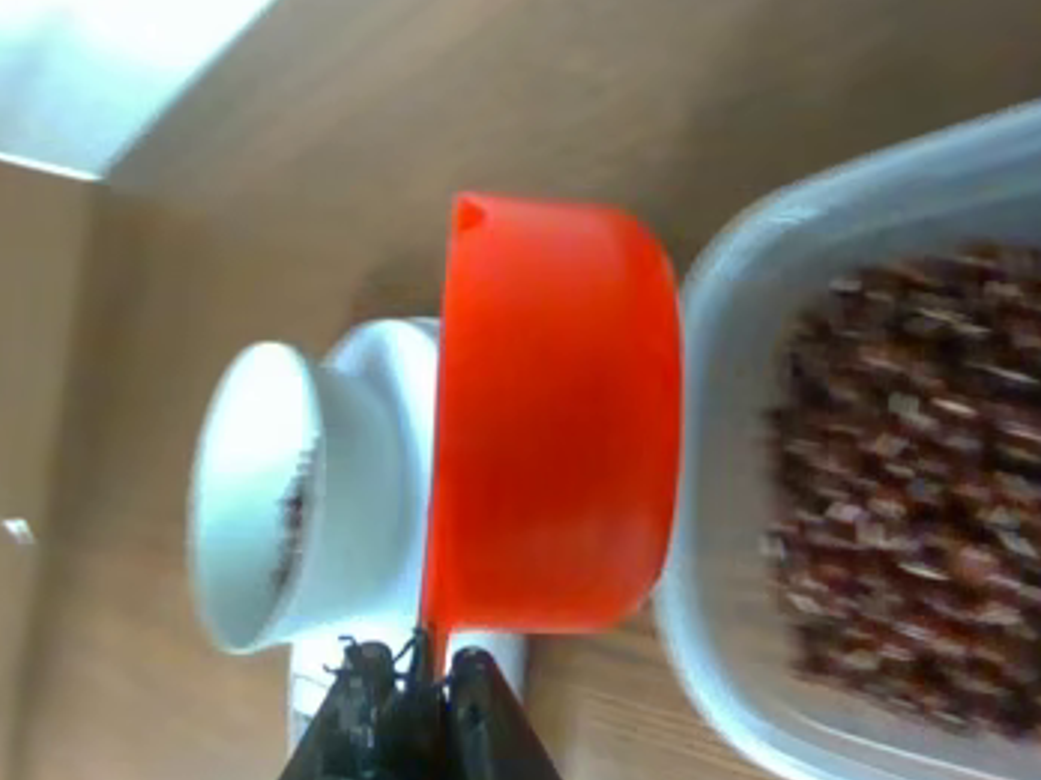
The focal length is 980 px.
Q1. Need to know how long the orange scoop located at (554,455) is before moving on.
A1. 4.8 cm

